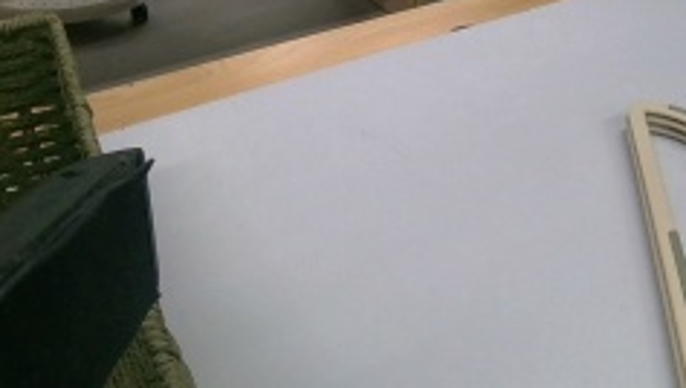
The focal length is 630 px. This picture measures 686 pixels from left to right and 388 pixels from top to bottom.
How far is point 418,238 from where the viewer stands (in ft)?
1.240

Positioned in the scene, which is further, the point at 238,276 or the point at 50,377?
the point at 238,276

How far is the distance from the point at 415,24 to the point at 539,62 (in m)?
0.148

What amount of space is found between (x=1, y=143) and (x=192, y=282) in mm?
139

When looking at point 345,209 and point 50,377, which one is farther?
point 345,209

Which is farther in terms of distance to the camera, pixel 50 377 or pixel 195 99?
pixel 195 99

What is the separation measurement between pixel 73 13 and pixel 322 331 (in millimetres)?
1690

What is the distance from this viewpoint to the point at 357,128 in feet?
1.521

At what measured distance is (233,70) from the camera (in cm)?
56.5

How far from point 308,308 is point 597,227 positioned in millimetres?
183

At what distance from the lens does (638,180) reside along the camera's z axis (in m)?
0.410

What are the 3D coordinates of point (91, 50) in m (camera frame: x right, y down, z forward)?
(-0.708, -0.406, 1.778)

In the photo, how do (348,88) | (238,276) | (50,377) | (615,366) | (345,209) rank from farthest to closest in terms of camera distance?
(348,88), (345,209), (238,276), (615,366), (50,377)

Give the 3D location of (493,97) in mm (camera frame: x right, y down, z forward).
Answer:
(120, -77, 490)

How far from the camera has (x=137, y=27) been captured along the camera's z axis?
1.882m

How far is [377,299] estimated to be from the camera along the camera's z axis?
1.131ft

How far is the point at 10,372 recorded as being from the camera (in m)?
0.064

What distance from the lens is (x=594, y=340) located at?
0.320 meters

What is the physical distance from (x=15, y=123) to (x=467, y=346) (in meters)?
0.281

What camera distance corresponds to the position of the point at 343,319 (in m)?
0.336

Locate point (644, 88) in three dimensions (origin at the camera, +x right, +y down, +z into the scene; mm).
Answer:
(247, -86, 495)

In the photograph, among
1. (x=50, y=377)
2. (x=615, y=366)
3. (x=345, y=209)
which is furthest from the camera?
(x=345, y=209)

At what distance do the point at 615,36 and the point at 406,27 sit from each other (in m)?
0.200
